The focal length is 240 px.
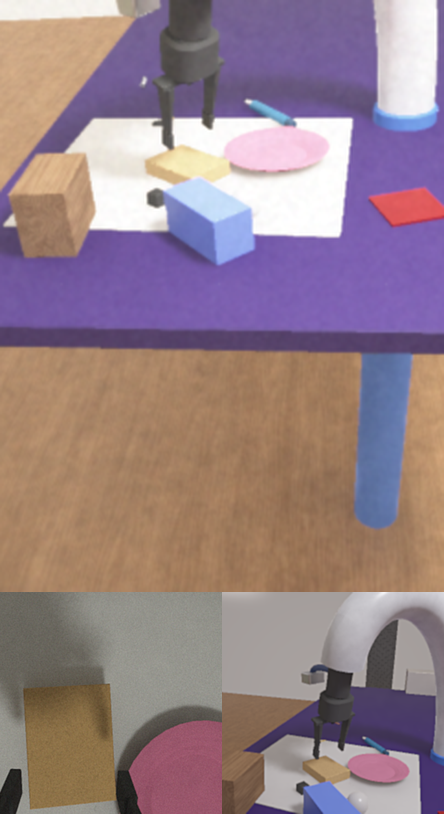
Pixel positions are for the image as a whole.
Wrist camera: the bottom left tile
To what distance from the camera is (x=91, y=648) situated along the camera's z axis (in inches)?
7.97

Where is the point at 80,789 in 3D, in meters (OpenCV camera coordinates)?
(-0.024, 0.066, 0.185)

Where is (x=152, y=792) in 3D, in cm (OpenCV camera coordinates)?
(3.5, 7.8, 21.8)

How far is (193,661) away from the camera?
0.740ft

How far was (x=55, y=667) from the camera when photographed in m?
0.196

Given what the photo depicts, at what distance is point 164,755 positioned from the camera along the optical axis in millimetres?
212

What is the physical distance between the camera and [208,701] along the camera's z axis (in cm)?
23.1

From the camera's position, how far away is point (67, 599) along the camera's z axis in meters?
0.195

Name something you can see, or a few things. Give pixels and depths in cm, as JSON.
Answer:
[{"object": "plate", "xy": [205, 786], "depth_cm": 23.0}, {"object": "box", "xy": [69, 745], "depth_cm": 18.1}]

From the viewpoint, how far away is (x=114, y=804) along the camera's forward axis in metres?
0.215

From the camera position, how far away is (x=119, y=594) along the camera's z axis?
0.206 m
